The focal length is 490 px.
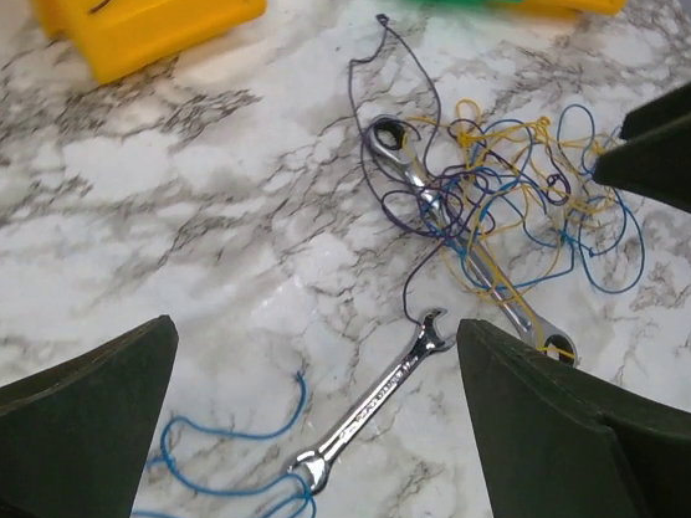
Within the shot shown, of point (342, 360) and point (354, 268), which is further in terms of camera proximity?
point (354, 268)

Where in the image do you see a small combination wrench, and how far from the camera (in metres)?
[377, 396], 0.297 metres

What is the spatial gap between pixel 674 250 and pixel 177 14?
0.455m

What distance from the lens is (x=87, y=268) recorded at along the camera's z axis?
25.8 centimetres

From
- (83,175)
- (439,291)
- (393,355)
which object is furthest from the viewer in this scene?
(439,291)

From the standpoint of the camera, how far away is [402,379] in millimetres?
306

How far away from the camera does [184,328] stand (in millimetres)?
268

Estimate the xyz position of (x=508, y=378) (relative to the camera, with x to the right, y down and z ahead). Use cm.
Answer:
(3.7, 2.7, 11.0)

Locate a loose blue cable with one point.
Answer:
(229,492)

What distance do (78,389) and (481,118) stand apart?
37.6 centimetres

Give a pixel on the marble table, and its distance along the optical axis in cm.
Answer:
(126,191), 27.7 cm

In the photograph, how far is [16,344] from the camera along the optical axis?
0.236 metres

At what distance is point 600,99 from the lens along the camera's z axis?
0.469 metres

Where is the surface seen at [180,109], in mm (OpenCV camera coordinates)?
(-103, -93, 304)

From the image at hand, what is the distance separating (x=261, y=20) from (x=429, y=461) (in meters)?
0.319

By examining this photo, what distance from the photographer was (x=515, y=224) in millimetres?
380

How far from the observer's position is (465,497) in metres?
0.302

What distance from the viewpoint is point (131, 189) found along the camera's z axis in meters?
0.279

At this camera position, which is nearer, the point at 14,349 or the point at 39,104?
the point at 14,349

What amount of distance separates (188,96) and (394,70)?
0.161m
